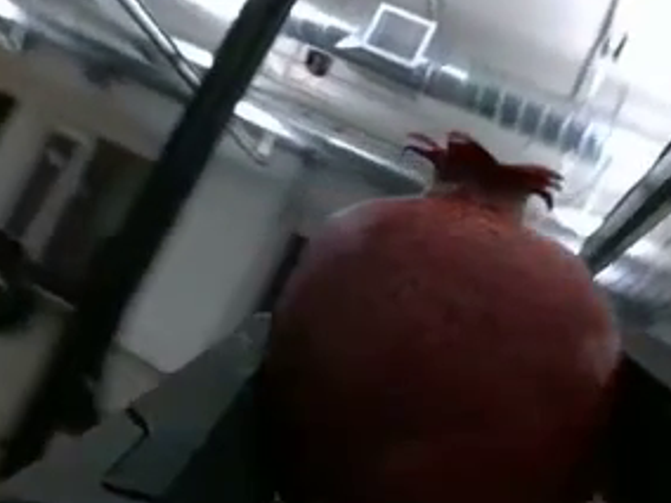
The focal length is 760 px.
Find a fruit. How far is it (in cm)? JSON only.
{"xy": [445, 345], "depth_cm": 7.9}
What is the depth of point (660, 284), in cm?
407.0
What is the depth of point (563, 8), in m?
3.076
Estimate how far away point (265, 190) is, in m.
5.123
